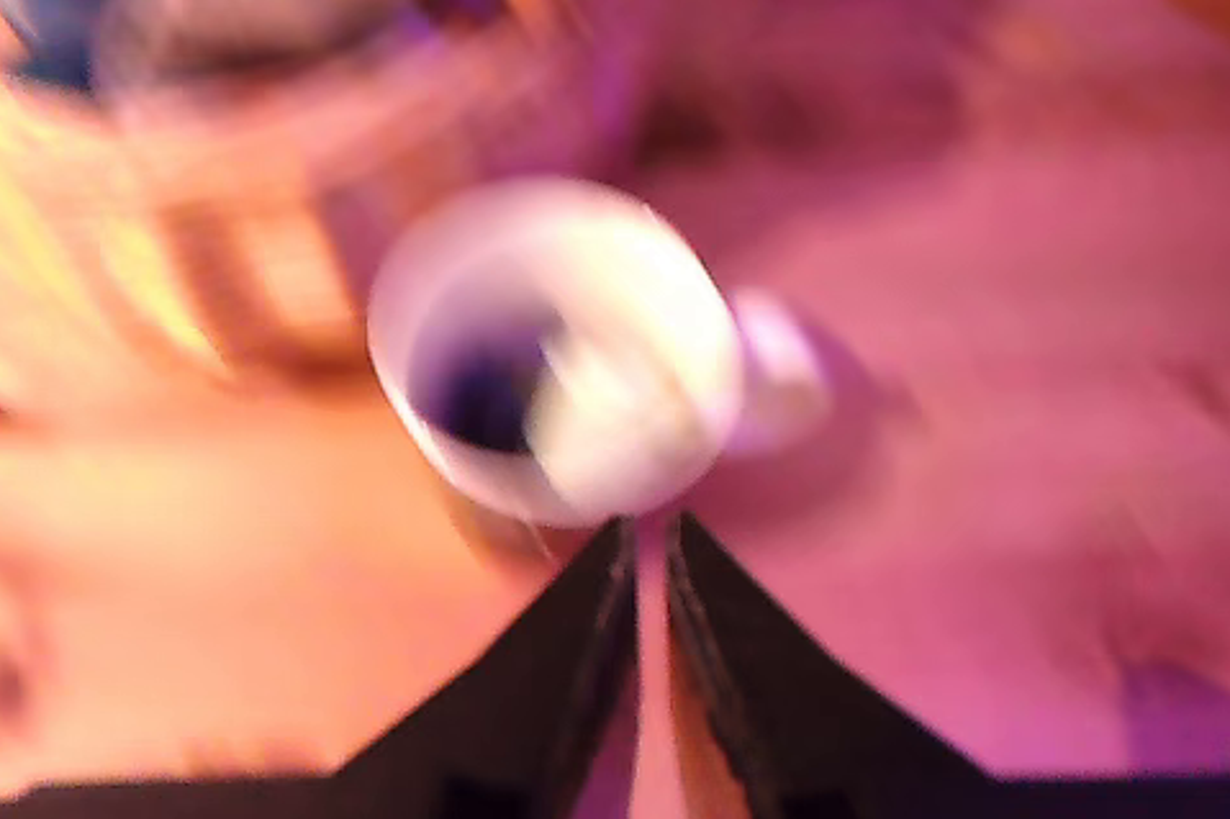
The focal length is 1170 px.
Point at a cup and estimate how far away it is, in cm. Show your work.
Position in the image: (727, 381)
Edge pixels: (404, 425), (709, 279)
Size in pixels = √((709 - 404)² + (425 - 279)²) = 338 px
Real size ≈ 8.1 cm
Distance = focal length · real size / size in pixels = 1170 · 8.1 / 338 = 28.0 cm
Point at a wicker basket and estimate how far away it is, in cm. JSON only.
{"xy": [219, 240], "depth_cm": 27.2}
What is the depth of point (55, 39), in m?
0.246
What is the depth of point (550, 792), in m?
0.081
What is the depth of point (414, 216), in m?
0.294
